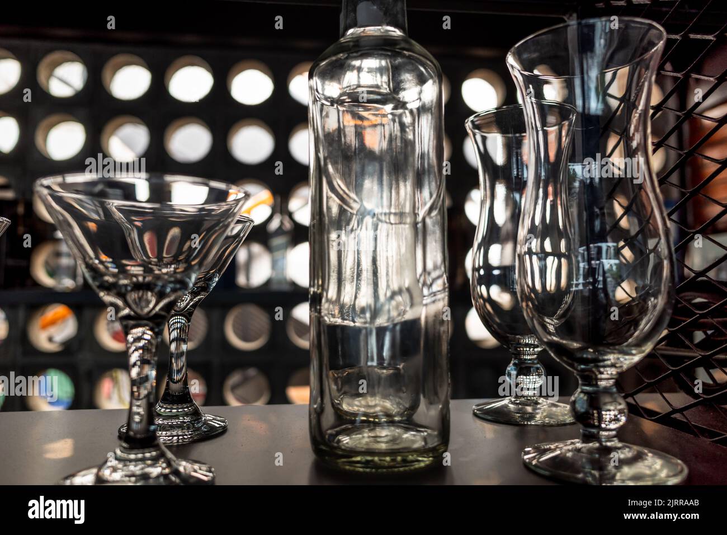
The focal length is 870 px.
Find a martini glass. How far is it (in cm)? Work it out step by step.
Location: (142, 287)
Edge pixels: (140, 176), (144, 483)
Apparent size = √((144 - 140)² + (483 - 176)²) = 307 px
Actual size ≈ 14.5 cm
Distance from the camera = focal length × actual size / apparent size = 870 × 14.5 / 307 = 41.1 cm
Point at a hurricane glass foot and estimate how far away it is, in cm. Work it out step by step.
Location: (604, 464)
Edge pixels: (523, 456), (687, 471)
Apparent size = √((687 - 523)² + (471 - 456)²) = 165 px
Actual size ≈ 7.9 cm
Distance from the camera = focal length × actual size / apparent size = 870 × 7.9 / 165 = 41.7 cm
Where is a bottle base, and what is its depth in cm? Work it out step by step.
Location: (380, 448)
Edge pixels: (313, 448), (445, 447)
Apparent size = √((445 - 313)² + (448 - 447)²) = 132 px
Actual size ≈ 6.6 cm
Distance from the camera = focal length × actual size / apparent size = 870 × 6.6 / 132 = 43.5 cm
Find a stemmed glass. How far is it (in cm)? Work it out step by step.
Location: (594, 235)
Edge pixels: (586, 20), (605, 483)
Apparent size = √((605 - 586)² + (483 - 20)²) = 463 px
Actual size ≈ 22.9 cm
Distance from the camera = focal length × actual size / apparent size = 870 × 22.9 / 463 = 43.0 cm
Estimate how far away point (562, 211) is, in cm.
43.8
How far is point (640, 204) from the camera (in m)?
0.43
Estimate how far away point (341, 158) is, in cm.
47.1
